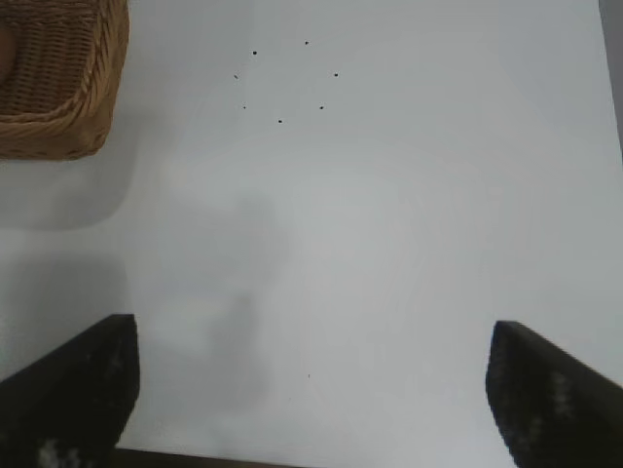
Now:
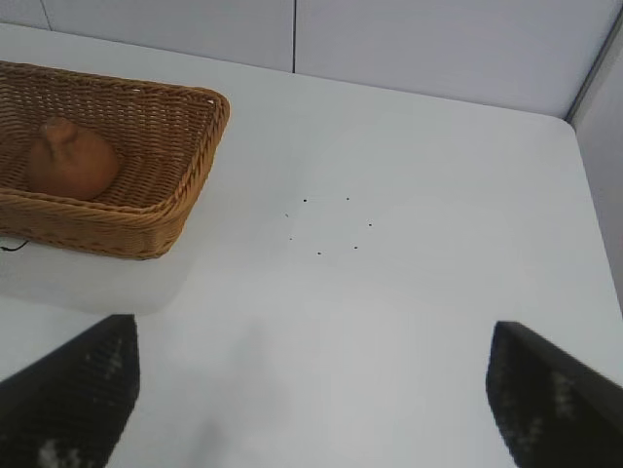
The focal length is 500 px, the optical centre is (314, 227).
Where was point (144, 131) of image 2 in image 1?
out of view
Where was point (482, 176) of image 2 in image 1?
out of view
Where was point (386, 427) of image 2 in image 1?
[368, 310]
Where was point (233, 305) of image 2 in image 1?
[190, 200]
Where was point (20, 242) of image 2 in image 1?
out of view
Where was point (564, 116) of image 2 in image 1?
out of view
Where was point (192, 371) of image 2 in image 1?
[158, 281]
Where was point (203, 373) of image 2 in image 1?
[171, 281]
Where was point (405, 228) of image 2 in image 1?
[377, 73]
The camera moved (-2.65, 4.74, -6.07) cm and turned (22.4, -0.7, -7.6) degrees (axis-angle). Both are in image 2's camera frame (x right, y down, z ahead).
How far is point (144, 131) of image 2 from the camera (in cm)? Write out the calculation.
Same point in image 1: out of view, so can't triangulate
Depth by eye ≈ 52.6 cm
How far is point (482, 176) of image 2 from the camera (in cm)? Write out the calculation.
Same point in image 1: out of view, so can't triangulate
Depth by eye ≈ 55.7 cm
